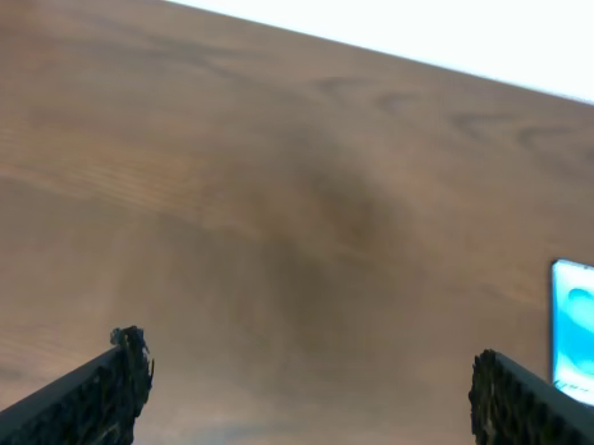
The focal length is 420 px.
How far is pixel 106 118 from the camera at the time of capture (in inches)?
21.04

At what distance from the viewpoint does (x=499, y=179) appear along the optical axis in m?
0.537

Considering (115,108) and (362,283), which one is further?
(115,108)

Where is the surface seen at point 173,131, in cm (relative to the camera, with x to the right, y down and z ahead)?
(-15.7, -11.6, 53.3)

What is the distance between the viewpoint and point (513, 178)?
53.9 centimetres

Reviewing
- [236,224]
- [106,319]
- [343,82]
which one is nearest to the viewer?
[106,319]

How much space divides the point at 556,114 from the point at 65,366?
70.0cm

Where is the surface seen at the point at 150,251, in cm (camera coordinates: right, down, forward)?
(-16.1, 3.2, 46.1)

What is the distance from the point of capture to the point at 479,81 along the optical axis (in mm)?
612

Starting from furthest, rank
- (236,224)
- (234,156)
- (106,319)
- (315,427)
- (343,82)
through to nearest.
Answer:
(343,82) > (234,156) > (236,224) > (106,319) > (315,427)

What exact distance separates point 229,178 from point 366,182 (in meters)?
0.169

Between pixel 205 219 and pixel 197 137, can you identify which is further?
pixel 197 137

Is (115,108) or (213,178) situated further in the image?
(115,108)

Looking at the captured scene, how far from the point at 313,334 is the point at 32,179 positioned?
0.369m

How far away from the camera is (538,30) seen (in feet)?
1.782

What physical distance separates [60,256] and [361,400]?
350 millimetres

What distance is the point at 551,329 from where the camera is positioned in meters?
0.453

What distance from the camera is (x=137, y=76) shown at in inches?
22.40

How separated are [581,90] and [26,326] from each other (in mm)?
782

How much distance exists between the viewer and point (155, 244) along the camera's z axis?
0.464 meters

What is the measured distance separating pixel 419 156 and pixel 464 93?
5.60 inches

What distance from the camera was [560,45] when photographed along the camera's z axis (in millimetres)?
555

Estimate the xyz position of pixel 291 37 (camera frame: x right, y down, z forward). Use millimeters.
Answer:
(-9, -277, 623)
